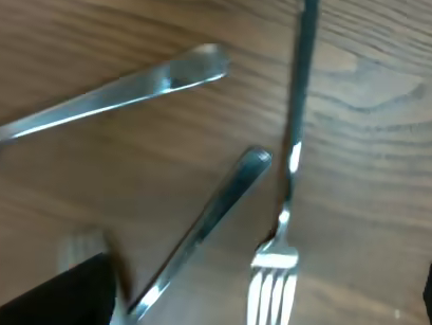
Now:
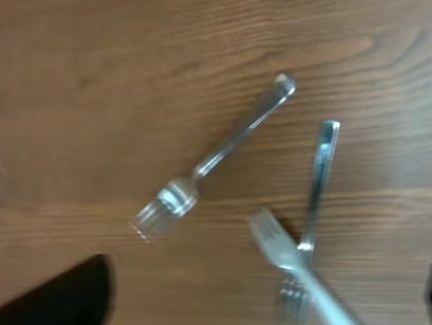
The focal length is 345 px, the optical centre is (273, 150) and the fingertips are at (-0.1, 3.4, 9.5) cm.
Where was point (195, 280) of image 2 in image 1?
out of view
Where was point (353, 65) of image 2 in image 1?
[317, 84]
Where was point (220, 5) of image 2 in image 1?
out of view
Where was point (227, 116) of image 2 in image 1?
[95, 66]
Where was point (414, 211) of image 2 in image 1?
[305, 307]
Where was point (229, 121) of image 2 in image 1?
[96, 74]
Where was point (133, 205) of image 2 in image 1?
out of view
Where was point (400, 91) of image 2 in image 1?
[358, 150]
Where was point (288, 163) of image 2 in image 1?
[166, 179]
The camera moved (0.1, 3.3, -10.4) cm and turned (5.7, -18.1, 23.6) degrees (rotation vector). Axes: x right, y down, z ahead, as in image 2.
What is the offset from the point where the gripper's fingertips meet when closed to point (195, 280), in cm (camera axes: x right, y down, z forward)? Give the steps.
In image 1: out of view, so can't triangulate
Estimated depth ~ 32.1 cm
Right of the camera = (x - centre x) * depth / focal length = (195 - 273) * 32.1 / 345 = -7.3 cm
Down from the camera = (y - centre y) * depth / focal length = (280 - 150) * 32.1 / 345 = 12.1 cm
From the fingertips = (right, down, depth) - fingertips = (-7.3, 12.1, 32.1) - (-0.1, 3.4, 9.5) = (-7.2, 8.7, 22.6) cm
Would the fingertips close on that exact spot? no
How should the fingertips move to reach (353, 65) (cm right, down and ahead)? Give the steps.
In image 1: (317, 84)
Lens distortion: small
With the camera's turn undone = (317, 84) rotated by (-5.7, 18.1, -23.6) degrees = (405, 78)
Parallax in x = 405 - 353 = 52 px
Pixels from centre = 405 - 273 = 132 px
Depth = (focal length * move right - pixels from centre * move ahead) / parallax = (345 * 0.1 - 132 * (-10.4)) / 52 = (34.5 - (-1372.8)) / 52 = 1407.3 / 52 = 27.1 cm
Right of the camera = (x - centre x) * depth / focal length = (353 - 273) * 27.1 / 345 = 6.3 cm
Down from the camera = (y - centre y) * depth / focal length = (65 - 150) * 27.1 / 345 = -6.7 cm
From the fingertips = (right, down, depth) - fingertips = (6.3, -6.7, 27.1) - (-0.1, 3.4, 9.5) = (6.4, -10.1, 17.6) cm
Would the fingertips close on that exact spot? no
